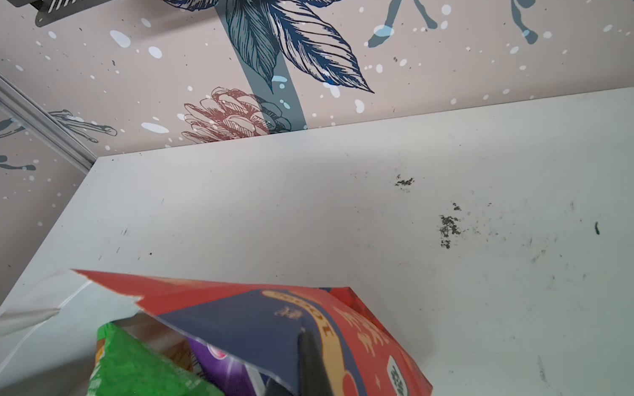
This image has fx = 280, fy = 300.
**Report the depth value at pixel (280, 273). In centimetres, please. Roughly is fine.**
Approx. 43 cm

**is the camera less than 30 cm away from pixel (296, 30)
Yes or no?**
No

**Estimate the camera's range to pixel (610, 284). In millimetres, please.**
Approx. 331 mm

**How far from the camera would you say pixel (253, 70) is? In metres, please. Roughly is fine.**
Approx. 0.51 m

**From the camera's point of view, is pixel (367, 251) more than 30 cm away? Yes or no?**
Yes

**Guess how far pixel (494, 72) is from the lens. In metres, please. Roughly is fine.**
Approx. 0.47 m

